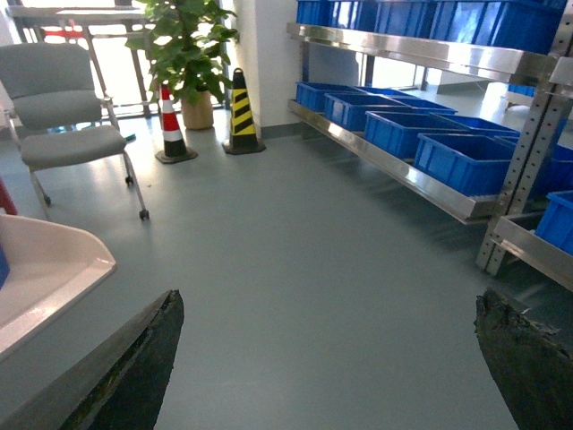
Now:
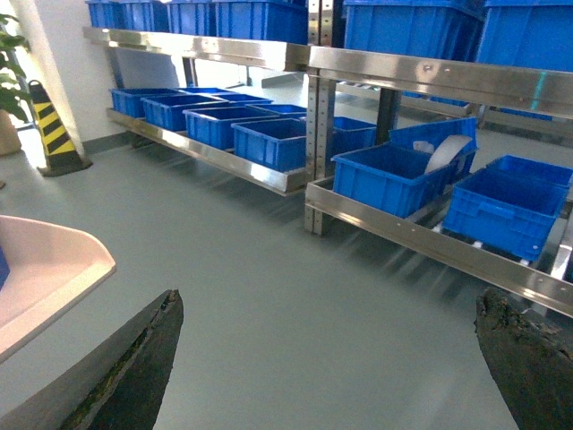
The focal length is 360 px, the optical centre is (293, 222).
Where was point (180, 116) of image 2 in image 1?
[360, 117]
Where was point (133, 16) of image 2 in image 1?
[339, 14]
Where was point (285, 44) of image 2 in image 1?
[520, 52]
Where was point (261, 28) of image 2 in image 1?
[491, 31]
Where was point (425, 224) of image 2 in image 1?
out of view
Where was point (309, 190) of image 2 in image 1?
[500, 224]
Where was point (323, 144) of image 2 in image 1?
[532, 175]
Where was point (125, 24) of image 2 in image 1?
[329, 22]
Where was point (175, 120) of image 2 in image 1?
[353, 119]
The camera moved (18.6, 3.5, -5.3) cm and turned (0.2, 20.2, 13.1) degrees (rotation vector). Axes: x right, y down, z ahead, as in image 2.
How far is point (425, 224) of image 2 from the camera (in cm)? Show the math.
Match in image 1: out of view, so can't triangulate
Depth ≈ 139.7 cm
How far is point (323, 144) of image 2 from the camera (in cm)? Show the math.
Match in image 1: (532, 175)
Lens distortion: small
Corrected for the turn = (532, 175) rotated by (-0.2, -20.2, -13.1) degrees = (366, 150)
Shift in x = 366 - 323 = 43 px
Pixels from centre = 366 - 293 = 73 px
Depth = (focal length * move right - pixels from centre * move ahead) / shift = (360 * 18.6 - 73 * (-5.3)) / 43 = (6696 - (-386.9)) / 43 = 7082.9 / 43 = 164.7 cm
